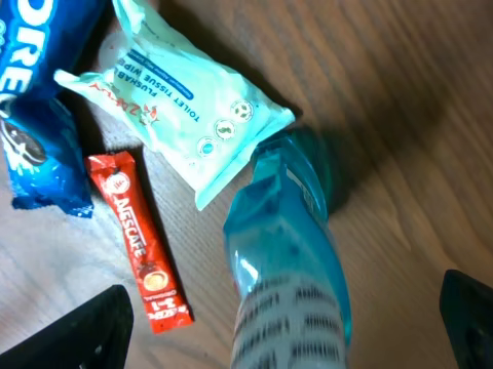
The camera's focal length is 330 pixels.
Question: What's the distance from the claw tips to the bottle? Answer in cm. Digits only.
Answer: 1.3

Question: How much should the end effector move right or left, up or down, and forward or back to get to the packet at (198,113)? Answer in cm.
Answer: left: 4.9, up: 2.5, forward: 13.2

Question: In the wrist view, how should the gripper be shifted to sit in line with the blue Oreo biscuit pack? Answer in cm.
Answer: left: 13.1, up: 7.4

